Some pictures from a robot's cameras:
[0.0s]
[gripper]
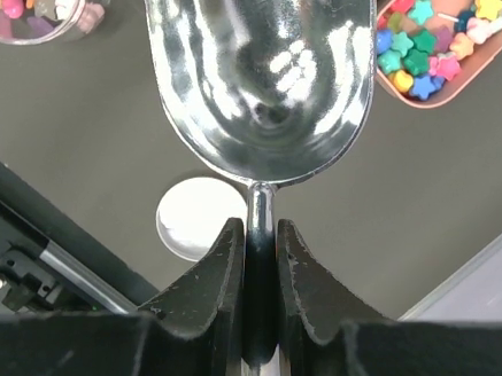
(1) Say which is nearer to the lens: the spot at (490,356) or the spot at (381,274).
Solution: the spot at (490,356)
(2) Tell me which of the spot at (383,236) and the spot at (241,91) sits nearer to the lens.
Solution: the spot at (241,91)
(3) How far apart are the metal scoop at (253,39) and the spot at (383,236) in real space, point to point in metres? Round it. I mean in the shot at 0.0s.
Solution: 0.40 meters
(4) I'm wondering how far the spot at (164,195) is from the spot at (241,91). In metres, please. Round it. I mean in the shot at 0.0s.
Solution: 0.33 meters
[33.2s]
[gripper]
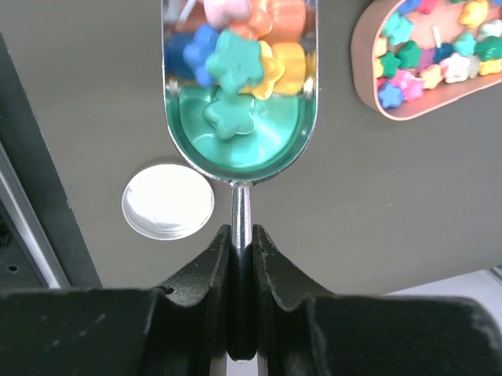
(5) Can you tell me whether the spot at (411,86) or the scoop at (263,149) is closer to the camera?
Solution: the scoop at (263,149)
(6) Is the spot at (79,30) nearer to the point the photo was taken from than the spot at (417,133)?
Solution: yes
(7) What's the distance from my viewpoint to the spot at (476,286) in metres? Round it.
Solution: 0.58 meters
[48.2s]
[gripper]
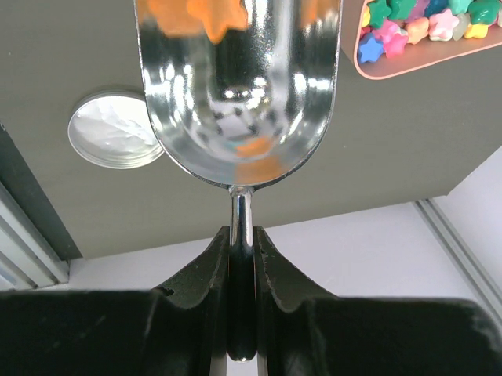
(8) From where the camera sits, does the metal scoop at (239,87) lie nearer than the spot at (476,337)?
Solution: no
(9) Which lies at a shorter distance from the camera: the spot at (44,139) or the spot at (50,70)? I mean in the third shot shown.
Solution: the spot at (50,70)
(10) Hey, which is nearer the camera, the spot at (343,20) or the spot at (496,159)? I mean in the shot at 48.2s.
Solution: the spot at (343,20)
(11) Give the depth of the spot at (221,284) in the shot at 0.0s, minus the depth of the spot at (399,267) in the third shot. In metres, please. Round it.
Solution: -0.50 meters
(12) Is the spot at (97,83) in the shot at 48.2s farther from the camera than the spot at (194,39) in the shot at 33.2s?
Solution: yes
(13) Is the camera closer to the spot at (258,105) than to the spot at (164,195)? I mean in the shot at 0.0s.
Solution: yes
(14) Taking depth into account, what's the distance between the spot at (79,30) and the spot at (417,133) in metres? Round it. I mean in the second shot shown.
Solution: 0.34 meters
